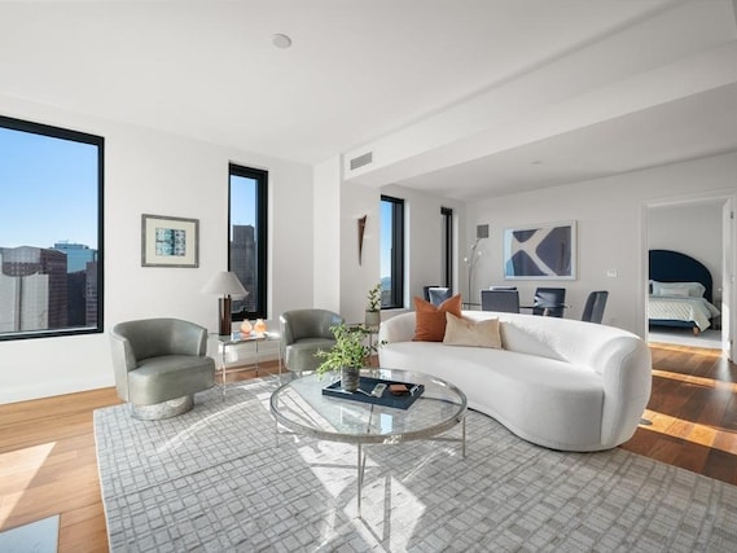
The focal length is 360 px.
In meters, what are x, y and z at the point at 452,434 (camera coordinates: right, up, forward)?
(0.60, -1.12, 2.59)

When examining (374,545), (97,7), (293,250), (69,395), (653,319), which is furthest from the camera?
(653,319)

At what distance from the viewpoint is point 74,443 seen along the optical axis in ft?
8.24

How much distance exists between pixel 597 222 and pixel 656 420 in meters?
3.77

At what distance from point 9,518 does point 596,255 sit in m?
6.99

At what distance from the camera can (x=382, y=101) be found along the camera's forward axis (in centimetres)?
341

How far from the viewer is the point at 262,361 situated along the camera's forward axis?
4.78 meters

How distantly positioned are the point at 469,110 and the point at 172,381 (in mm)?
3466

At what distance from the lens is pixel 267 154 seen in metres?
4.84

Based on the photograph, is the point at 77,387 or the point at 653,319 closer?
the point at 77,387

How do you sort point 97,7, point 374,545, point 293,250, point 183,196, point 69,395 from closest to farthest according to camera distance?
point 374,545 → point 97,7 → point 69,395 → point 183,196 → point 293,250

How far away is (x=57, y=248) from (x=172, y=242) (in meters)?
1.03

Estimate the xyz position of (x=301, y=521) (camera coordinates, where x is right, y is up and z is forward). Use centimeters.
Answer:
(-32, -115, 170)

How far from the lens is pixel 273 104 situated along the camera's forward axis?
3.45 metres

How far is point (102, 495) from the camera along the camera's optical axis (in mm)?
1886

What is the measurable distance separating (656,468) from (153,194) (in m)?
4.95

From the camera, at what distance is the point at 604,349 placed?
261cm

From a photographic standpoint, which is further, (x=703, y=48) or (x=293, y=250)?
(x=293, y=250)

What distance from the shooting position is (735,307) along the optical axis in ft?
15.4

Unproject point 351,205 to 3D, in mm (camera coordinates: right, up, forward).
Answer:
(-240, 999, 5067)

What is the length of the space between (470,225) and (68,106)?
6.46 m

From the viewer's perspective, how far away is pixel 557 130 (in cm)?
328
